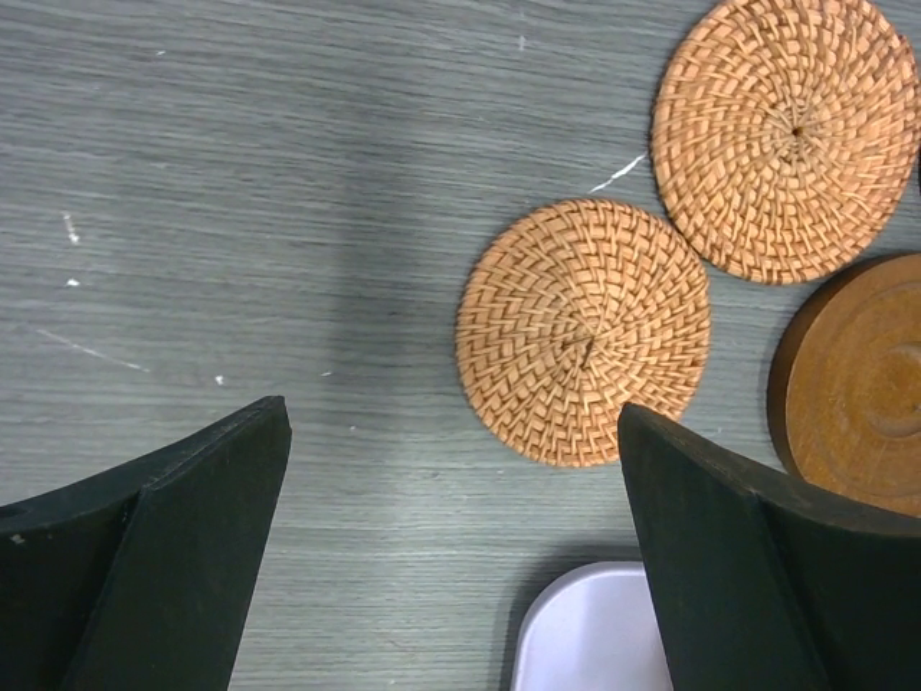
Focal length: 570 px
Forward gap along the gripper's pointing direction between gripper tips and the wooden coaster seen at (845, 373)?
5.0 cm
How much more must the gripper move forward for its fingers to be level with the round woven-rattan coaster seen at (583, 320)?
5.5 cm
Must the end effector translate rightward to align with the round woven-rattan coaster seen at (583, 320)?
Yes
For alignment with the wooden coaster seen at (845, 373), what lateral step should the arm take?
Right by 15.3 cm
